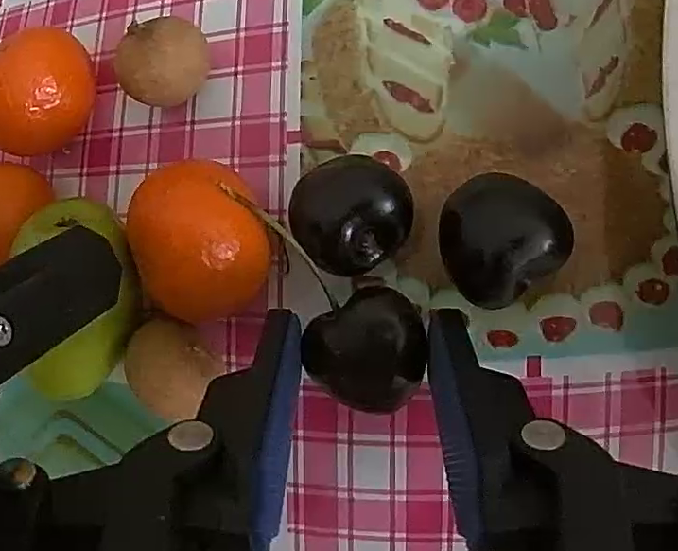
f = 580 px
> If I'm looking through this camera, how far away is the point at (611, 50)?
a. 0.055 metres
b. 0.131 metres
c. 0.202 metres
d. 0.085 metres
b. 0.131 metres
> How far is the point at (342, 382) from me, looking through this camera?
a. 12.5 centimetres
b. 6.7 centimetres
a. 12.5 centimetres
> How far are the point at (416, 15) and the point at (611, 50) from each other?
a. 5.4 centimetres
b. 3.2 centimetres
a. 5.4 centimetres
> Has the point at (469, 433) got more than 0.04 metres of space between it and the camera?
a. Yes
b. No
a. Yes
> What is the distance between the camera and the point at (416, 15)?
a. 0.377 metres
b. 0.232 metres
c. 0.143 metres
c. 0.143 metres
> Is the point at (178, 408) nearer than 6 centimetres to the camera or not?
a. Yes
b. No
b. No
